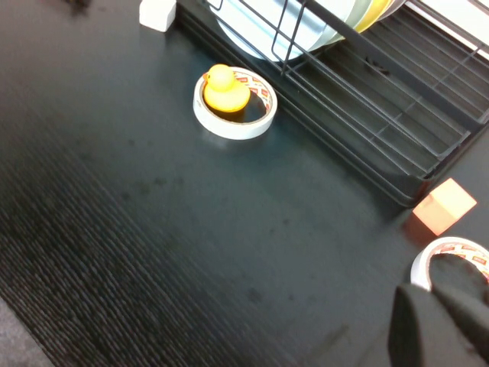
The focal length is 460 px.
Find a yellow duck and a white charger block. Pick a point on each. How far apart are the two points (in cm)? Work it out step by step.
Yellow duck: pixel (226, 95), depth ≈ 51.3 cm
White charger block: pixel (157, 13), depth ≈ 55.6 cm
Difference across the image ≈ 13.5 cm
Depth difference = 55.6 - 51.3 = 4.3 cm
Distance = √(difference across the image² + depth difference²) = √(13.5² + 4.3²) = 14.2 cm
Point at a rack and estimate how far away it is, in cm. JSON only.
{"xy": [394, 95], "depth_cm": 57.5}
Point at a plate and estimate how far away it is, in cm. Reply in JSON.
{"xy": [233, 13], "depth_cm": 57.1}
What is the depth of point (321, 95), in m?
0.531
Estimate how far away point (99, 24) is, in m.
0.553
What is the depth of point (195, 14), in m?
0.576
